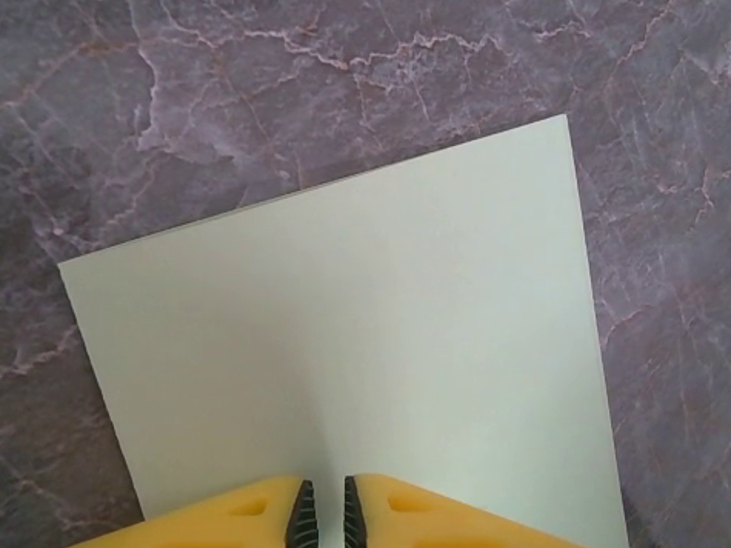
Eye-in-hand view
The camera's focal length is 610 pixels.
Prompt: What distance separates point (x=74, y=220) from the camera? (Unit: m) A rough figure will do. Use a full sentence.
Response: The camera is separated from point (x=74, y=220) by 0.07 metres.

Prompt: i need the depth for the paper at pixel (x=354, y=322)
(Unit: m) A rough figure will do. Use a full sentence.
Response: The z-distance from the camera to the paper at pixel (x=354, y=322) is 0.10 metres.

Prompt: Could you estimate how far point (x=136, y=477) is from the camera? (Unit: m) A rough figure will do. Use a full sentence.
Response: From the viewpoint of this photo, point (x=136, y=477) is 0.08 metres away.

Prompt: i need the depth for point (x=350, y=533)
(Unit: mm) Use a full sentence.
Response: The range from the camera to point (x=350, y=533) is 89 millimetres.

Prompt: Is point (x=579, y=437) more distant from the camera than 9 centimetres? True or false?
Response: true

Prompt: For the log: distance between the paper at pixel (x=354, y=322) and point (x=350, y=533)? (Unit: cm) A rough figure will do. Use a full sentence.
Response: The real-world distance between the paper at pixel (x=354, y=322) and point (x=350, y=533) is approximately 3 centimetres.

